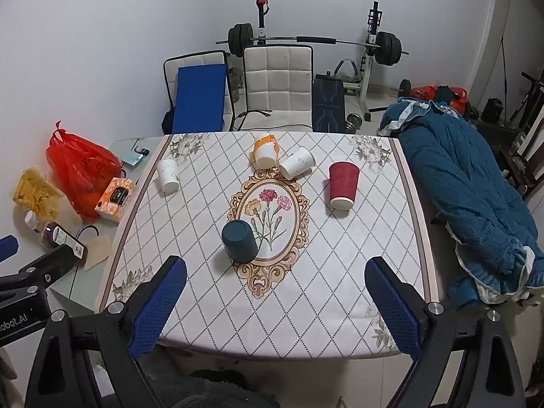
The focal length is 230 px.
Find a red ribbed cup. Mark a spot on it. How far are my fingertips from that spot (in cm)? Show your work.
Where the fingertips would meet: at (275, 257), depth ≈ 12.9 cm
Red ribbed cup: at (343, 185), depth ≈ 57.3 cm
Ahead = object depth - fingertip depth = 57.3 - 12.9 = 44.4 cm
Right of the fingertips ≈ 17.3 cm
Down from the fingertips ≈ -5.6 cm
Distance = sqrt(ahead^2 + right^2 + down^2) = sqrt(44.4^2 + 17.3^2 + (-5.6)^2) = 48.0 cm
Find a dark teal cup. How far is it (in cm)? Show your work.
Position in the image: (239, 241)
Edges: (225, 248), (253, 235)
Apparent size = sqrt((253 - 225)^2 + (248 - 235)^2) = 31 px
Physical size ≈ 6.5 cm
Depth = focal length * physical size / apparent size = 230 * 6.5 / 31 = 48.2 cm
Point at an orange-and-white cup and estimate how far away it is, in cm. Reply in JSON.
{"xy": [266, 152], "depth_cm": 66.1}
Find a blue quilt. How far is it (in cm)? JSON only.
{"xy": [462, 194], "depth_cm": 98.8}
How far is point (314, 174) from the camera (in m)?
0.682
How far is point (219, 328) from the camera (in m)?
0.438
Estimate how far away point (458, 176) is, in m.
1.072
